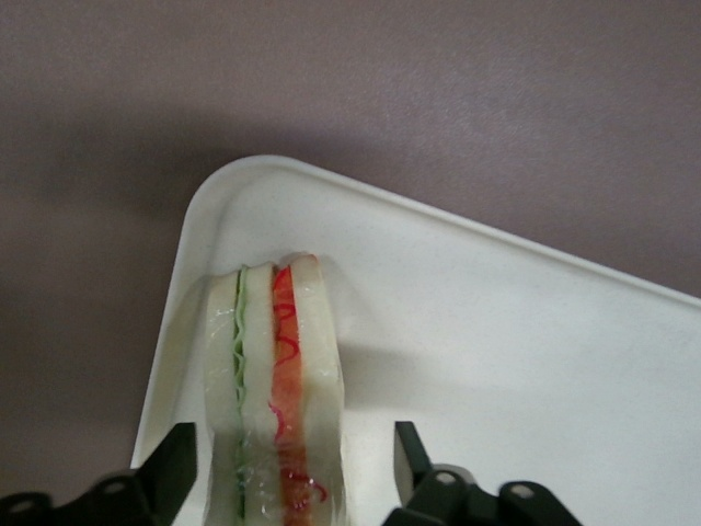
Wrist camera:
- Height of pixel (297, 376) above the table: 0.043 m
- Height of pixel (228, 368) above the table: 0.038 m
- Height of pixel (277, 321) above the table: 0.029 m
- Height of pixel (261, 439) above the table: 0.054 m
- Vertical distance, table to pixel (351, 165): 0.000 m
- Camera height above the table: 0.177 m
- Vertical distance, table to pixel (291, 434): 0.054 m
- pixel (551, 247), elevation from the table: 0.000 m
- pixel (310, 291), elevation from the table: 0.019 m
